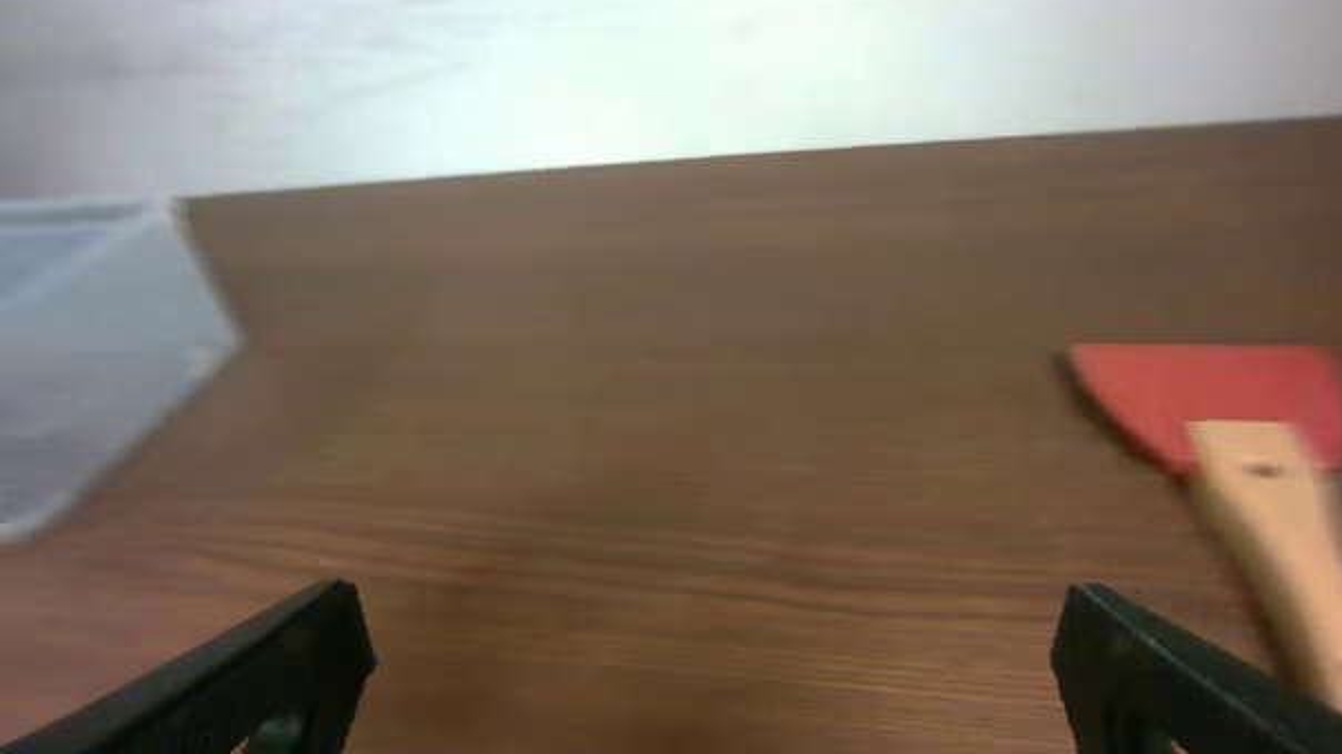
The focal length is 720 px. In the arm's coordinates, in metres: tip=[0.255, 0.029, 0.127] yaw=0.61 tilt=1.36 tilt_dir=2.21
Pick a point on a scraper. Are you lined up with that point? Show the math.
Scraper: at (1210, 402)
Going straight down, the gripper lands: below the image
Offset right in the image ≈ 0.186 m
Offset up in the image ≈ 0.161 m
Image right, in the arm's axes = (cos(yaw), sin(yaw)) = (cos(0.61), sin(0.61)) = (0.820, 0.573)
Image up, in the arm's axes = (-sin(yaw), cos(yaw)) = (-0.573, 0.820)
Move = offset right × image right + offset up × image up = 0.186 × (0.820, 0.573) + 0.161 × (-0.573, 0.820) = (0.060, 0.239) m
Goal = tip + move = (0.255, 0.029) + (0.060, 0.239) = (0.315, 0.268) m
Distance to move = √(0.060² + 0.239²) = 0.246 m
Lined up (within 0.02 m)? 0.246 ≥ 0.02, so no
